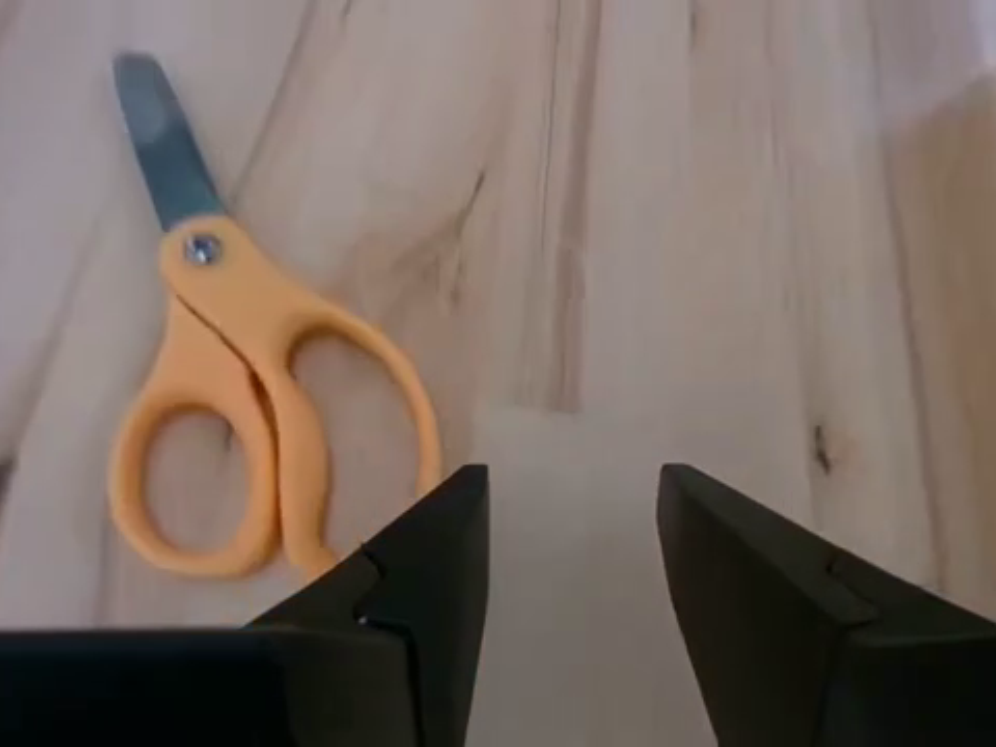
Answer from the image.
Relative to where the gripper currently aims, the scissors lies 6.5 cm left and 2.3 cm up.
